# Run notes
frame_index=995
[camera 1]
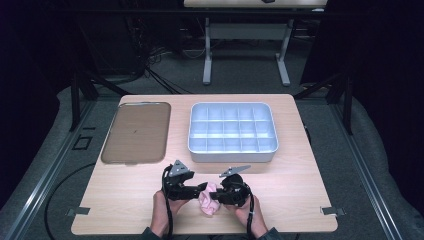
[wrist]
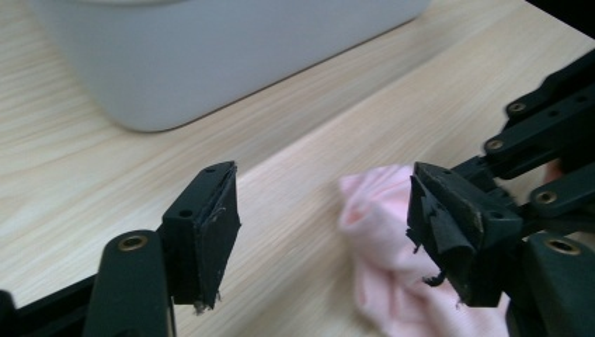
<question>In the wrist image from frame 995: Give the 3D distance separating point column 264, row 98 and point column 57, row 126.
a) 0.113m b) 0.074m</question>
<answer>a</answer>
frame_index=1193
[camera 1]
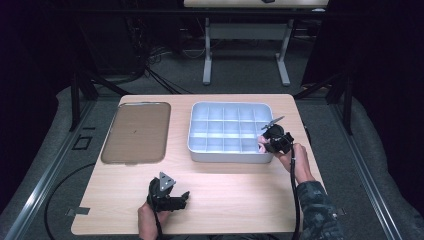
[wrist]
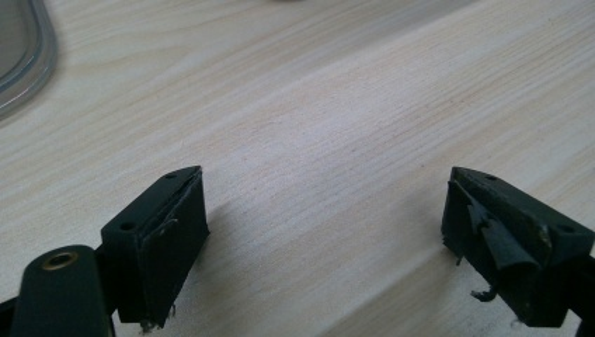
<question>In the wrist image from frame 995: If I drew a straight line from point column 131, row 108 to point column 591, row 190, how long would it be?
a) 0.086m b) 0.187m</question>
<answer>b</answer>
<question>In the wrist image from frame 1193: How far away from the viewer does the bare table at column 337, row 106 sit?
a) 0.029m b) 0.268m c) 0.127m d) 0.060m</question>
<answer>c</answer>
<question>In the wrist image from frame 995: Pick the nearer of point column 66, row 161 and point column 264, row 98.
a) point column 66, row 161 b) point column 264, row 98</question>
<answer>a</answer>
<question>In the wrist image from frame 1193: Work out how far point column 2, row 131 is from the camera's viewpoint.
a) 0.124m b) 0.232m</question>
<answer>a</answer>
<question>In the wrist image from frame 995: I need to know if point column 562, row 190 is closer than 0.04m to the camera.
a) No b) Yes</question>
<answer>a</answer>
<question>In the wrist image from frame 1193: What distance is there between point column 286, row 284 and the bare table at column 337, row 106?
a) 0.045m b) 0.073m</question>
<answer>b</answer>
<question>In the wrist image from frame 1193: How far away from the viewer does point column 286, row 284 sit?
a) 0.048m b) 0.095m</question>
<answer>b</answer>
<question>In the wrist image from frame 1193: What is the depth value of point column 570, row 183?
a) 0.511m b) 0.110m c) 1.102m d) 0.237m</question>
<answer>b</answer>
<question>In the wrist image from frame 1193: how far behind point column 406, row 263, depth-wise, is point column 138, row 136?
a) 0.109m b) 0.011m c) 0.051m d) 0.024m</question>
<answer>d</answer>
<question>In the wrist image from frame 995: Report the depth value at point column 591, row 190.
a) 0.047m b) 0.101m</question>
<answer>b</answer>
